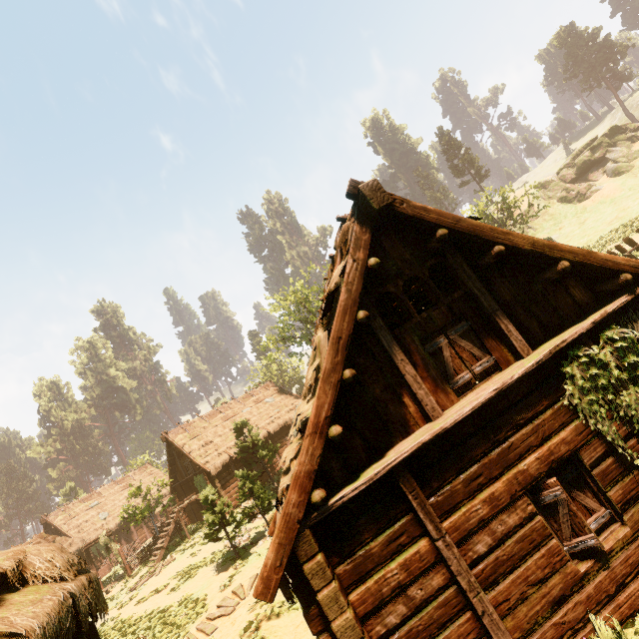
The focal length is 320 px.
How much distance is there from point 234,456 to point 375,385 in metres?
23.8

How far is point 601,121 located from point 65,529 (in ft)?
416

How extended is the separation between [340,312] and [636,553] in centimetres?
582

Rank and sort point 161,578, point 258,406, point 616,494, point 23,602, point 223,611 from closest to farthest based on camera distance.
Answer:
point 23,602 → point 616,494 → point 223,611 → point 161,578 → point 258,406

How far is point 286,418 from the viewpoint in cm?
3041

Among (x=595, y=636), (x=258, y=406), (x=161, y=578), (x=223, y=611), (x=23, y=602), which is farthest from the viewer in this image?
(x=258, y=406)

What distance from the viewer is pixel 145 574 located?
20.2 m

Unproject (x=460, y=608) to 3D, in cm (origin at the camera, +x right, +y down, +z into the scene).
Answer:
(201, 412, 455)

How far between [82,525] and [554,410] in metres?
44.5

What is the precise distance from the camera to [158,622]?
1305 cm

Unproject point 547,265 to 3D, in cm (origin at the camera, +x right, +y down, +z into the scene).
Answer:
(449, -107, 628)

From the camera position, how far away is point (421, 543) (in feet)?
15.4

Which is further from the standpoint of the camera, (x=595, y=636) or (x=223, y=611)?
(x=223, y=611)

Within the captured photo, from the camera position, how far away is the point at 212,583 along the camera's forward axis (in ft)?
47.6

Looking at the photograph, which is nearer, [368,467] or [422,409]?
[368,467]

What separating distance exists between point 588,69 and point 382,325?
85751 millimetres

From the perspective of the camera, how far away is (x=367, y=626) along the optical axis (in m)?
4.43

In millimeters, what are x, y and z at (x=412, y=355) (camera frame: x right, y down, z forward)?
(1689, 659, 5781)

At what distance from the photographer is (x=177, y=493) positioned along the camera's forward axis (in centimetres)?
2920

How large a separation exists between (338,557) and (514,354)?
4.52m

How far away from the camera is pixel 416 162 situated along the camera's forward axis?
3093 inches

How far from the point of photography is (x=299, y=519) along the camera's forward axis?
4.51 metres

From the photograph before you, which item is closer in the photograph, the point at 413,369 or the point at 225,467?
the point at 413,369
